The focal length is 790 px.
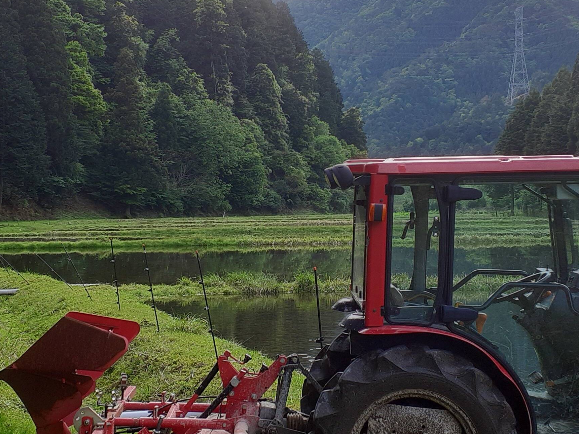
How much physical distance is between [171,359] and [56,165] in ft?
181

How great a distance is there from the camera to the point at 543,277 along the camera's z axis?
534 centimetres

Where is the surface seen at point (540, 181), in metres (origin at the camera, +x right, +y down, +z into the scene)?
(1.65, -0.23, 5.23)

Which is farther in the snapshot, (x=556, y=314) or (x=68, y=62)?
(x=68, y=62)

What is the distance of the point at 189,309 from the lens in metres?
20.9

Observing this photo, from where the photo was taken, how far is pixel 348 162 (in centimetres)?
571

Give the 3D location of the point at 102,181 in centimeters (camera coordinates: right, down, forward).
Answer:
(-1704, -322, 7138)

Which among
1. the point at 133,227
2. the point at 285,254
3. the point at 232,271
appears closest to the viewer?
the point at 232,271

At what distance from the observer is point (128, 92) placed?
247ft

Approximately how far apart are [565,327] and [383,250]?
1342 millimetres

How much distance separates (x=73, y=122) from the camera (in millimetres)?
63340

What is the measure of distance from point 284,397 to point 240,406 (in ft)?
1.09

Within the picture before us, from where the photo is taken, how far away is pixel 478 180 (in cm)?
519

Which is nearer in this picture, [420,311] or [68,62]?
[420,311]

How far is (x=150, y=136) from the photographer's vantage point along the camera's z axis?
7404 cm

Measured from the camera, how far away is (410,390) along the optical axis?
4978 millimetres

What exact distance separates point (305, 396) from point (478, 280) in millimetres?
1516

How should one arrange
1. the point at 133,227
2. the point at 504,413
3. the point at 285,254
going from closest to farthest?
the point at 504,413, the point at 285,254, the point at 133,227

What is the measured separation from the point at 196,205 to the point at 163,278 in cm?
4944

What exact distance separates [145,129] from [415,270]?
232 ft

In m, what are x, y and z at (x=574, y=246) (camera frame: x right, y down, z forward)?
(1.90, 0.20, 5.29)

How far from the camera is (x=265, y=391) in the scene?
6023 millimetres

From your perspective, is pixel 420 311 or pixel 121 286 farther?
pixel 121 286
